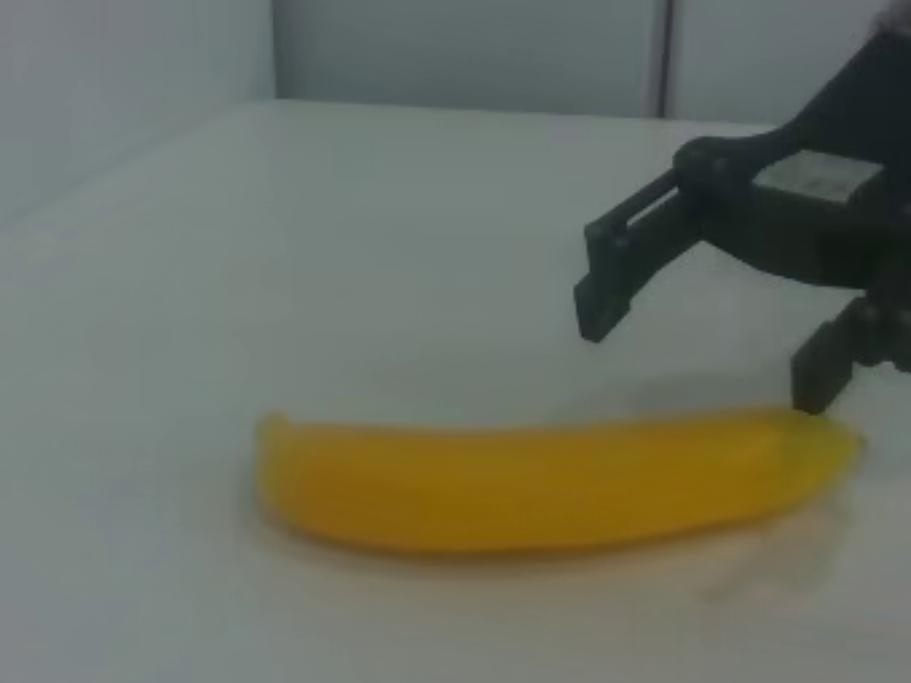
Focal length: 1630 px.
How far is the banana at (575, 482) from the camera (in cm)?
49.0
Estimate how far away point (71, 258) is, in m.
0.764
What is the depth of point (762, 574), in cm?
46.7
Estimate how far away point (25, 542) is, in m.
0.509
